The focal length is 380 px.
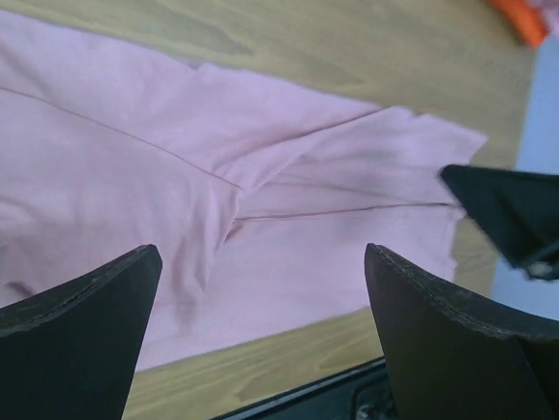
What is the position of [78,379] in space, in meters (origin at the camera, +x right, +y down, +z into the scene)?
(-0.049, 0.041, 0.090)

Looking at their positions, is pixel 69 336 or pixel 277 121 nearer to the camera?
pixel 69 336

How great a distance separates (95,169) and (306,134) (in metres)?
0.18

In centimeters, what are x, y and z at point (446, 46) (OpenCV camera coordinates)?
(20.3, -19.8, 45.9)

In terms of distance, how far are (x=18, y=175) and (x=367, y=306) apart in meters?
0.37

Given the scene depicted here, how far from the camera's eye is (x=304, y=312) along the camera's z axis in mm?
383

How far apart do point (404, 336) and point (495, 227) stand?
0.17 m

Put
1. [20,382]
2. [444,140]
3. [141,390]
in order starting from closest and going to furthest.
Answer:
[20,382] < [141,390] < [444,140]

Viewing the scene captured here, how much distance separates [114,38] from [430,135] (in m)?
0.38

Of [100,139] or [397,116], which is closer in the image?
[100,139]

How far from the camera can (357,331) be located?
1.465 ft

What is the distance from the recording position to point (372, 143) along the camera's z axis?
0.40 metres

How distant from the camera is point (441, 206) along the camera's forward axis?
20.38 inches

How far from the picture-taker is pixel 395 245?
0.46 meters

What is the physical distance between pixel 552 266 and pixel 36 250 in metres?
0.32

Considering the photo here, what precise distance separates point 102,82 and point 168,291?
0.15 meters

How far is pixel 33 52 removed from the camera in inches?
8.17

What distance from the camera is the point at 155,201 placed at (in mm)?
267

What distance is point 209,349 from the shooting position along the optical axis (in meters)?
0.32

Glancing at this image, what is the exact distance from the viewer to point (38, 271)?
22.8 centimetres

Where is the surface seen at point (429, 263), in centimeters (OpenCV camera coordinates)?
(20.9, 7.4, 52.4)

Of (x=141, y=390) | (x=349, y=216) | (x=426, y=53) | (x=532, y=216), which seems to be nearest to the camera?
(x=532, y=216)
